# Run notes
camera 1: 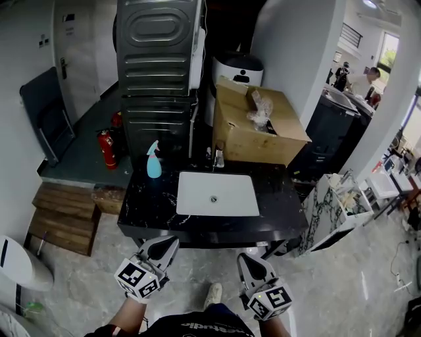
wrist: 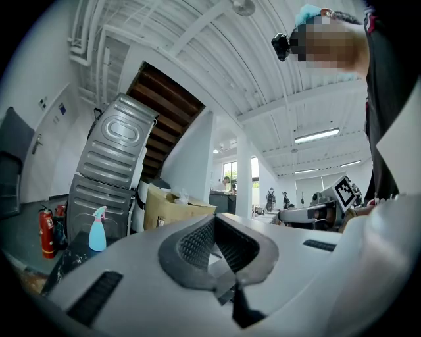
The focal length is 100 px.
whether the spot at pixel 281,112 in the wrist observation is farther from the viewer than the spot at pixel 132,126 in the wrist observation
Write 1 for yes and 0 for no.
1
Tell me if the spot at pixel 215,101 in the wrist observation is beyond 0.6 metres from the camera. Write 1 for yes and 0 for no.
1
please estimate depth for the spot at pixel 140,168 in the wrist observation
~0.81 metres
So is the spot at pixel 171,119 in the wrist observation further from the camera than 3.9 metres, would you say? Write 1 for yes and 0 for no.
0
